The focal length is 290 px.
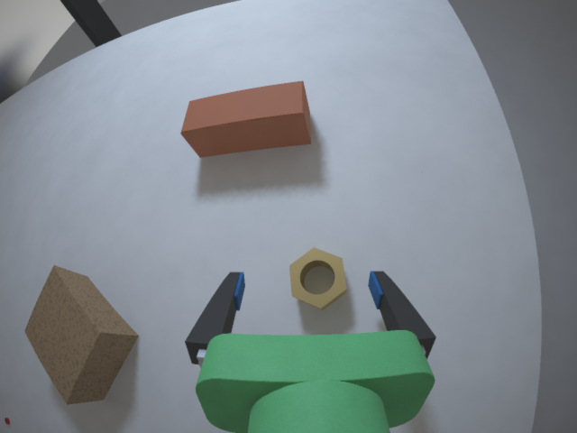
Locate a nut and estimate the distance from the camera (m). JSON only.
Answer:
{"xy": [310, 263], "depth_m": 0.212}

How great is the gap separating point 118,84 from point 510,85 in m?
1.755

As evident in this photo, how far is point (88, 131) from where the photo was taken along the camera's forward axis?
14.45 inches

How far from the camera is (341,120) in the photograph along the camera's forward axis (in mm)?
273

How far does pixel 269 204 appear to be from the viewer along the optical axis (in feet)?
0.833

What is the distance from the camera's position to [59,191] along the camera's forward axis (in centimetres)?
33.2

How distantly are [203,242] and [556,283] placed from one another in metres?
1.282

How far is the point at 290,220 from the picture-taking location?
0.244m

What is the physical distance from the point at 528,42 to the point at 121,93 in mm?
2318

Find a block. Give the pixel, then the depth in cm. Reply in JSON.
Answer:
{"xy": [249, 120], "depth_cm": 23.8}

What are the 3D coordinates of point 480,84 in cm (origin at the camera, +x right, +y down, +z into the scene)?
(21.8, -15.1, 26.1)

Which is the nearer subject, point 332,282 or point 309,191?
point 332,282

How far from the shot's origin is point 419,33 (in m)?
0.308

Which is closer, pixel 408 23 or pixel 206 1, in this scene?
pixel 408 23

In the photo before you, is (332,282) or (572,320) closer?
(332,282)

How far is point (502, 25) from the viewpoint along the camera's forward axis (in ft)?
4.455

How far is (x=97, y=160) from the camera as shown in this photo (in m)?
0.333

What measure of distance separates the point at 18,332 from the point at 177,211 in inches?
12.41

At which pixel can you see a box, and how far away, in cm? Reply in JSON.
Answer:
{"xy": [78, 336], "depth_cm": 18.7}

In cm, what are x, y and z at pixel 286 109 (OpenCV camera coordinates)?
(-0.2, -8.9, 23.4)
